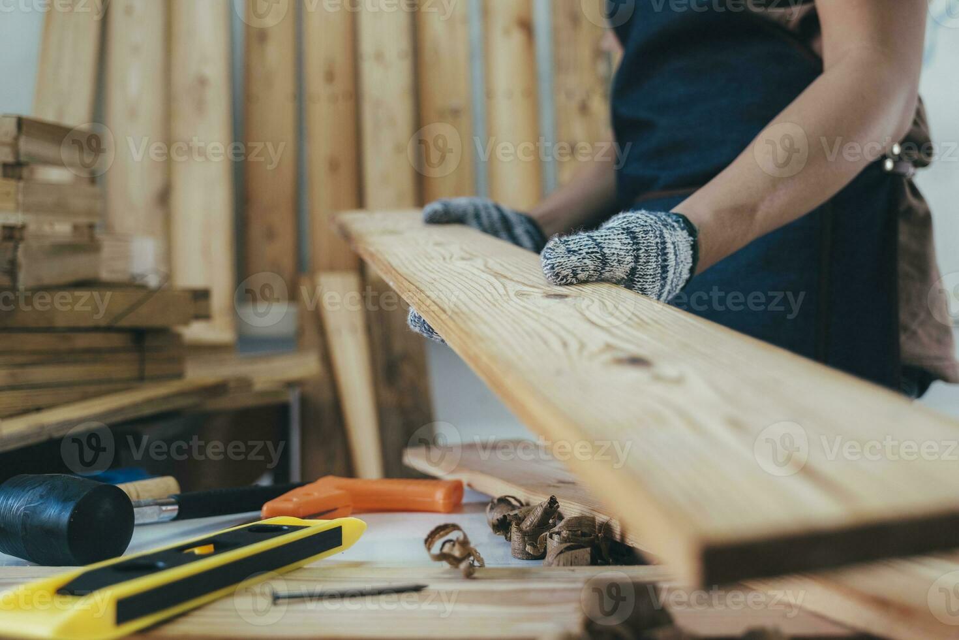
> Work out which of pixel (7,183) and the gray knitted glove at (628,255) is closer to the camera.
gray knitted glove at (628,255)
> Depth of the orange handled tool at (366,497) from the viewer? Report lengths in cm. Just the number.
111.5
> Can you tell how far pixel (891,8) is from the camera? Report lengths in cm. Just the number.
111.2
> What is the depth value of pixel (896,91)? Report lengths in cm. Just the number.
112.3
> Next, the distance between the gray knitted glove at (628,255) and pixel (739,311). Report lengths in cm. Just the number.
43.8
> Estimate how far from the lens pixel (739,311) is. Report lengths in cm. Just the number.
138.8
